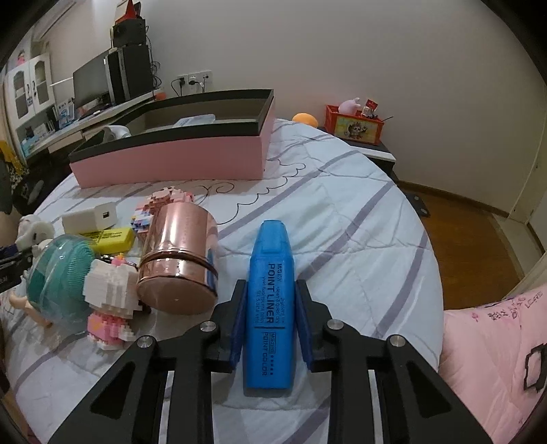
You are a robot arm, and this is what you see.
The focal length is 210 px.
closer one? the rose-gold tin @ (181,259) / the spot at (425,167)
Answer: the rose-gold tin @ (181,259)
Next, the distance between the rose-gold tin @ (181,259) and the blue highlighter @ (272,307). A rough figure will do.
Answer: 49 mm
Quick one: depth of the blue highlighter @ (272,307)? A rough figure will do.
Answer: 97 mm
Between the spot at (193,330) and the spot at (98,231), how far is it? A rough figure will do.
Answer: 142 mm
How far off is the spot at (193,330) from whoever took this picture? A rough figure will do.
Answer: 71 mm
